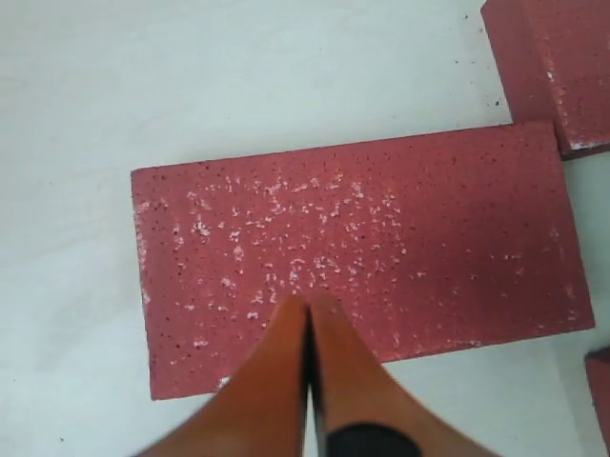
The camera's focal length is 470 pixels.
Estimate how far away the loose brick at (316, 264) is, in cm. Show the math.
Real size ≈ 23.5 cm
Opposite edges: (142, 285), (575, 233)
Apparent size = sqrt((575 - 142)^2 + (285 - 233)^2) = 436 px
Depth = focal length * real size / apparent size = 470 * 23.5 / 436 = 25.3 cm
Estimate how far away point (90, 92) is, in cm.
30.1
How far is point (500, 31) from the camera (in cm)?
31.5
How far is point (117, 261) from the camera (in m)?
0.29
